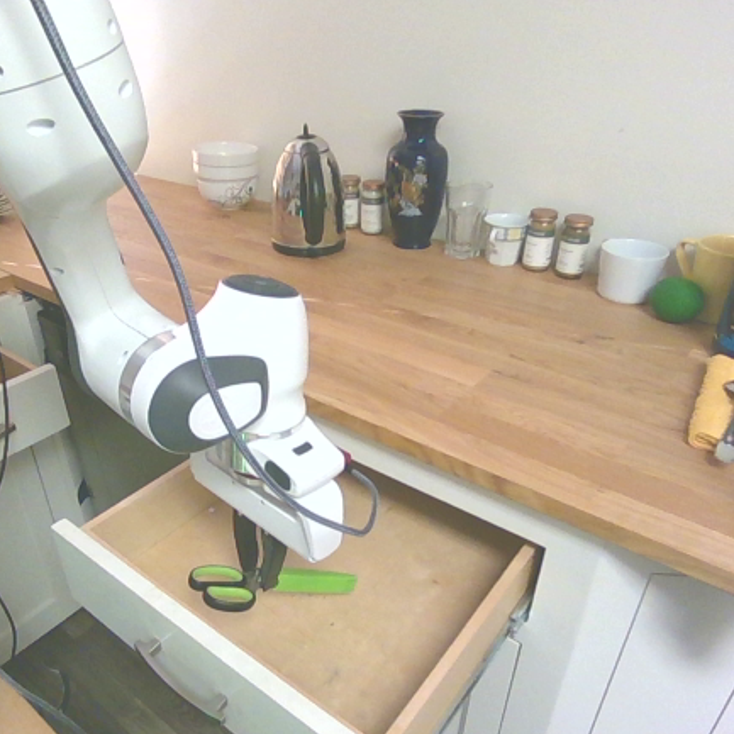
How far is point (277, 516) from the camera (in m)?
0.637
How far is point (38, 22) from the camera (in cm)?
33.4
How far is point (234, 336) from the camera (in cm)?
53.2
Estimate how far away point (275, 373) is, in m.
0.565
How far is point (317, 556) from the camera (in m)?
0.612
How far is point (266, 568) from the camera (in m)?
0.697
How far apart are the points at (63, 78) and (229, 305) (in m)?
0.220
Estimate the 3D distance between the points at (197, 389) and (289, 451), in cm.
13.2
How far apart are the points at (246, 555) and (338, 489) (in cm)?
16.6
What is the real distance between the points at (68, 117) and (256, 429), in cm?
30.5
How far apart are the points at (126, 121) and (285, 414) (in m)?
0.288
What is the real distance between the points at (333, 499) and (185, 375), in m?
0.194
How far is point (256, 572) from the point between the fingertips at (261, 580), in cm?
1.1
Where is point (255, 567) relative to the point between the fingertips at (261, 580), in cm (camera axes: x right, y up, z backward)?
-0.7, 1.6, 0.2
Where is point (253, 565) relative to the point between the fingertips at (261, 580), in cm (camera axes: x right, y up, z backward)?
-0.9, 1.9, 0.6
